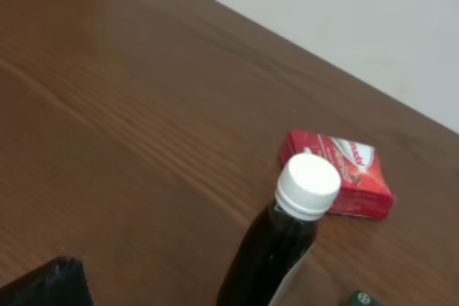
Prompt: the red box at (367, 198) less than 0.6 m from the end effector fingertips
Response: yes

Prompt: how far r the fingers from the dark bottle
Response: 0.136 m

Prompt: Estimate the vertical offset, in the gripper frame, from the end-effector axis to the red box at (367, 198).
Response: down by 0.153 m

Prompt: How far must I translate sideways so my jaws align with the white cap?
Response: right by 0.007 m

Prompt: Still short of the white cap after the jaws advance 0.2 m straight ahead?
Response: no

